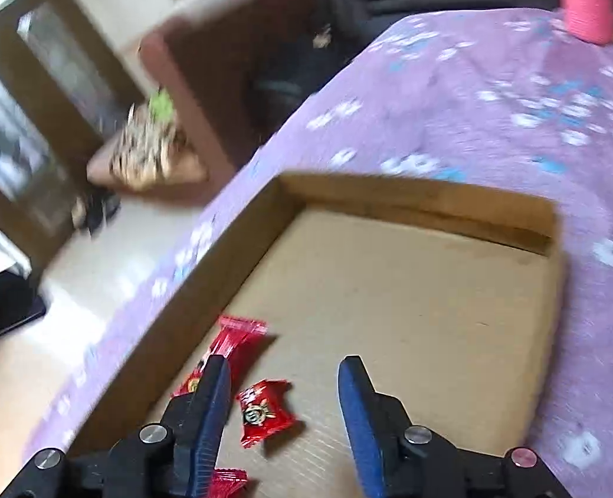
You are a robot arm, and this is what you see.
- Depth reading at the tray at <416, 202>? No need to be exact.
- 217 mm
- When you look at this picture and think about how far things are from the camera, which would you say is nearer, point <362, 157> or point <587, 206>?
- point <587, 206>
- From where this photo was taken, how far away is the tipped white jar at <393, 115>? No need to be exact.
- I don't see any tipped white jar in this image.
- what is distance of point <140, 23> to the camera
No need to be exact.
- 2249 mm
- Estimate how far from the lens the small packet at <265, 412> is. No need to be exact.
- 170 mm
